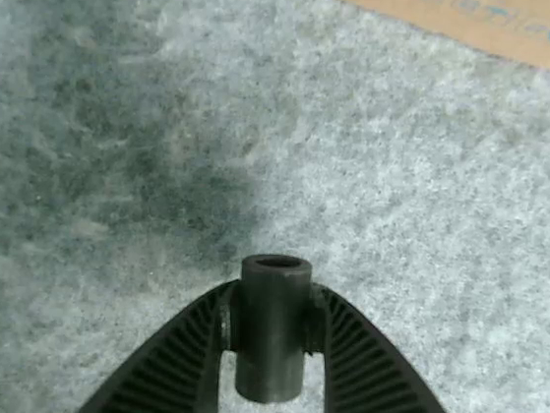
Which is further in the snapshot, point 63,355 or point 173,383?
point 63,355

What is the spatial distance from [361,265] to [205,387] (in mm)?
89

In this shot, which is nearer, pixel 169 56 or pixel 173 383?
pixel 173 383

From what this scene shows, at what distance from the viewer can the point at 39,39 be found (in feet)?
0.550

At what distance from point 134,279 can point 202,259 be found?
0.025 m

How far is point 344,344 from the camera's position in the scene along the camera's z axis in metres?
0.100

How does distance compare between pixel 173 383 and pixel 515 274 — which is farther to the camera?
pixel 515 274

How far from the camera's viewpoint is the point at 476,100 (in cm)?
16.4

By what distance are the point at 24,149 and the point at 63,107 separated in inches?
0.82

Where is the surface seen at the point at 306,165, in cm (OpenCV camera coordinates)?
(1.2, -1.5, 16.4)

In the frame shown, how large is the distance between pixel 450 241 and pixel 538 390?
6.5cm

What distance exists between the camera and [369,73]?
165 millimetres

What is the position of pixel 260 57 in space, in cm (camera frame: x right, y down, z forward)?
(-0.5, -5.5, 16.6)

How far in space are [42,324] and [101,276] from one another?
2.7cm

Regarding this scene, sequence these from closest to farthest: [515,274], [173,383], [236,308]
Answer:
[173,383] < [236,308] < [515,274]

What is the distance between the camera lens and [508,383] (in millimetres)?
161

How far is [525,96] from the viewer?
0.539 ft

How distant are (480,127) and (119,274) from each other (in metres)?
0.144

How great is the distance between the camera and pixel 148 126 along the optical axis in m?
0.166

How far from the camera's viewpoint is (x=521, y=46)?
6.06 inches

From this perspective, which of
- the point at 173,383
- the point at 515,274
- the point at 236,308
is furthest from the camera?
the point at 515,274

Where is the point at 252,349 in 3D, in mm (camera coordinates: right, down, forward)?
(-6, 38, 117)

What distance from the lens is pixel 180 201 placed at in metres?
0.164
